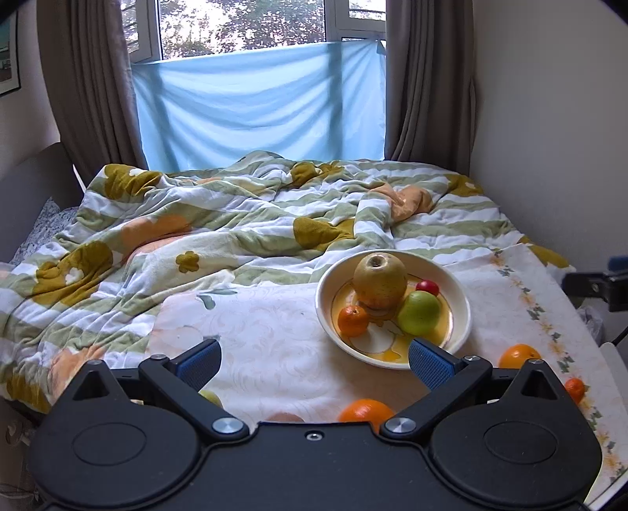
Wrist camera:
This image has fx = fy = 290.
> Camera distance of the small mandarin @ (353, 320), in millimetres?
Depth: 327 mm.
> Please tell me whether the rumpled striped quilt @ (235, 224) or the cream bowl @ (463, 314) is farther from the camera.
The rumpled striped quilt, I'd say.
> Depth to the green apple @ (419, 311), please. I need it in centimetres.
Estimated at 31.1 cm.
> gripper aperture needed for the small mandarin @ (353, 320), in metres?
I'd estimate 0.038 m.
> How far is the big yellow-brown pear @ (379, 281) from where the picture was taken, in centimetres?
Close to 34.1 cm.
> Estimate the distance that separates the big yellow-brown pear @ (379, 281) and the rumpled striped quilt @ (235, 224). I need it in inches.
~24.6 in
